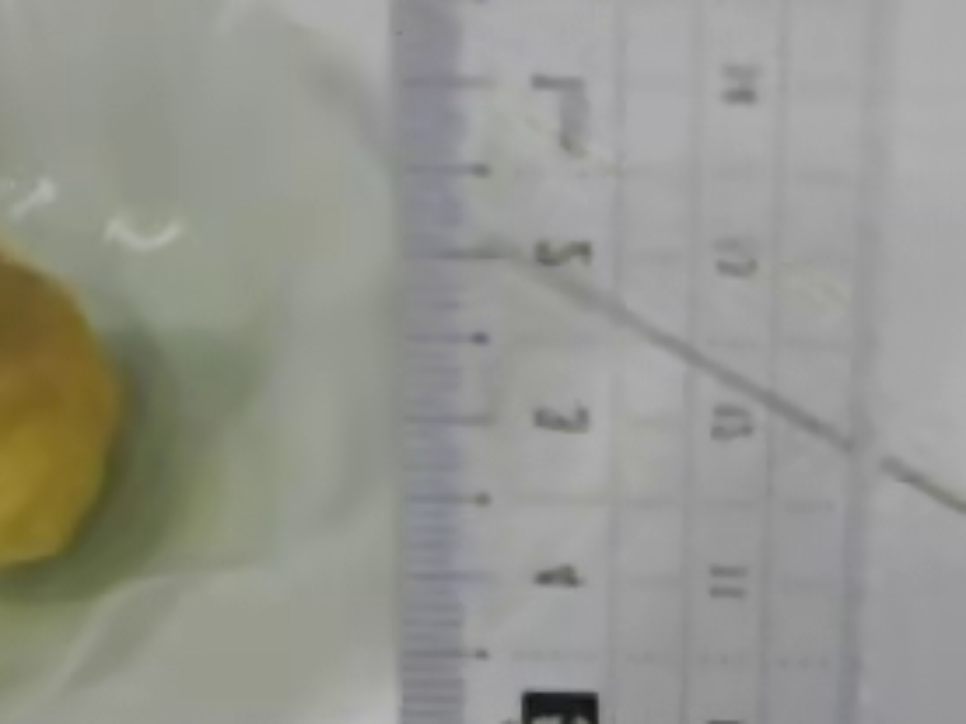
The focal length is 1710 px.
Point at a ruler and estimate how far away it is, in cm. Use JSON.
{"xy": [638, 1], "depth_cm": 10.5}
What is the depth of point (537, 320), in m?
0.107
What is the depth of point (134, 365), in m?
0.425
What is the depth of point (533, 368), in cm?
10.8
